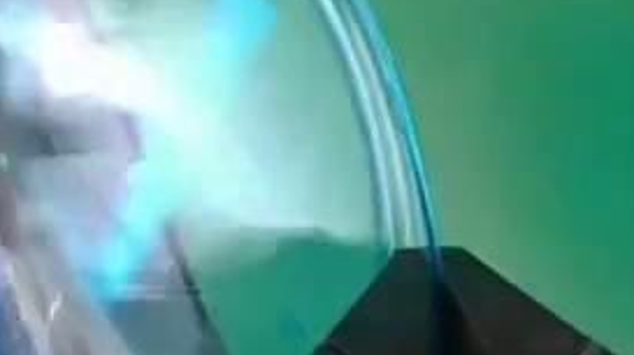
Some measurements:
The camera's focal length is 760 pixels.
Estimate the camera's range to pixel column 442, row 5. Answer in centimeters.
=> 20.2
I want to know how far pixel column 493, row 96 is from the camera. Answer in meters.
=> 0.191
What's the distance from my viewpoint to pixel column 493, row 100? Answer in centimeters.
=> 19.1
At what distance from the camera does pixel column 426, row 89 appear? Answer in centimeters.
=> 21.0
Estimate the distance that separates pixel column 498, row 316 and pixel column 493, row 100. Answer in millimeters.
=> 118
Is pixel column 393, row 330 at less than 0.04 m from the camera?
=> No.
